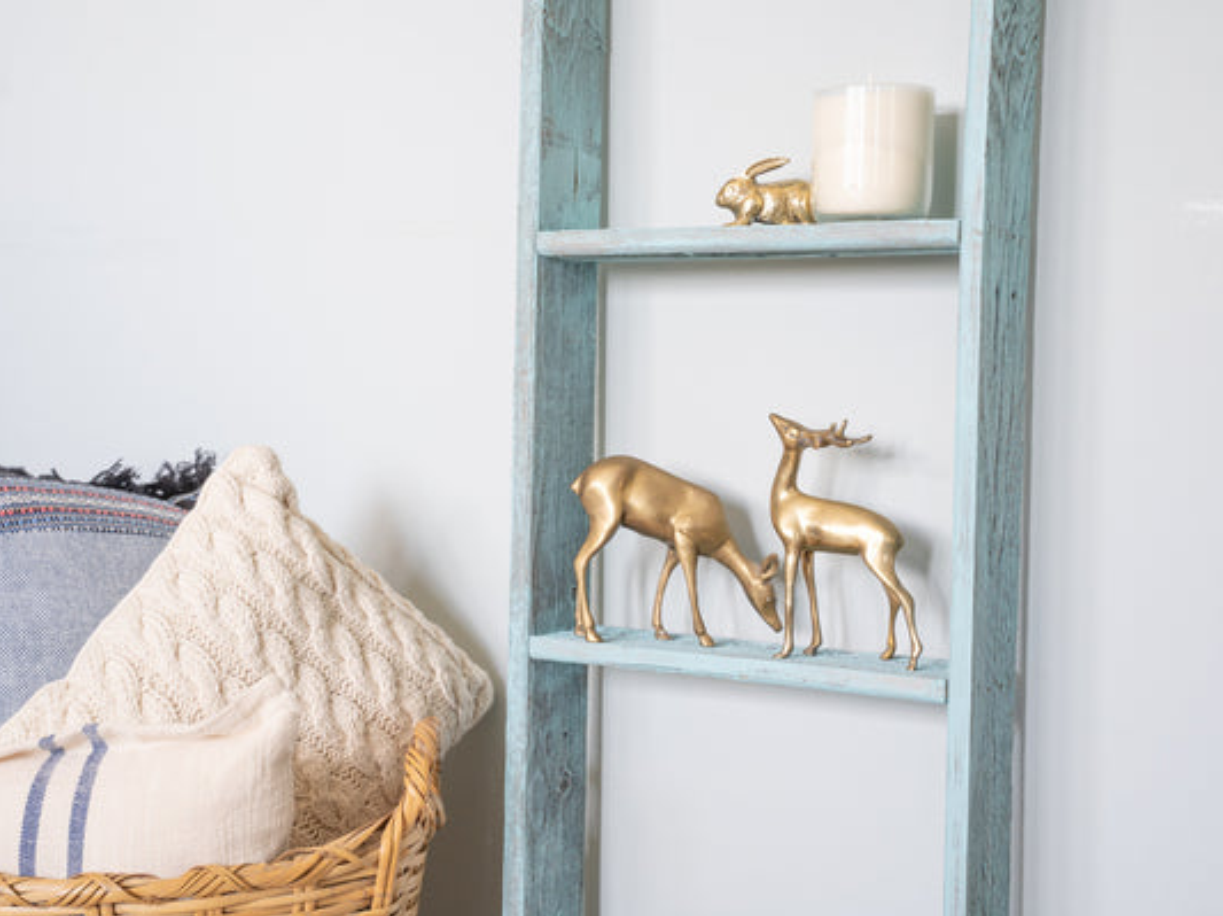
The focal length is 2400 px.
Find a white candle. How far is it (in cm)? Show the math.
Location: (873, 152)
Edge pixels: (854, 219), (889, 83)
Apparent span = sqrt((889 - 854)^2 + (219 - 83)^2) = 140 px
Physical span: about 12.0 cm
Depth = focal length * physical span / apparent span = 2400 * 12.0 / 140 = 205.7 cm
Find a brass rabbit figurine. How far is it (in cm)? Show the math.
Location: (767, 196)
Edge pixels: (719, 193), (813, 203)
Apparent span = sqrt((813 - 719)^2 + (203 - 193)^2) = 95 px
Physical span: about 8.5 cm
Depth = focal length * physical span / apparent span = 2400 * 8.5 / 95 = 214.7 cm
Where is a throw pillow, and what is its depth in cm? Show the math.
Location: (283, 632)
Edge pixels: (118, 604), (480, 715)
Apparent span = sqrt((480 - 118)^2 + (715 - 604)^2) = 379 px
Physical span: about 34.3 cm
Depth = focal length * physical span / apparent span = 2400 * 34.3 / 379 = 217.2 cm
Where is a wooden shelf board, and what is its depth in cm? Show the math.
Location: (753, 239)
Edge pixels: (538, 244), (960, 235)
Apparent span = sqrt((960 - 538)^2 + (244 - 235)^2) = 422 px
Physical span: about 36.4 cm
Depth = focal length * physical span / apparent span = 2400 * 36.4 / 422 = 207.0 cm
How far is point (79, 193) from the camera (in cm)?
280.9
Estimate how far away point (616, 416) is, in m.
2.37
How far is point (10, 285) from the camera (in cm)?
288.6
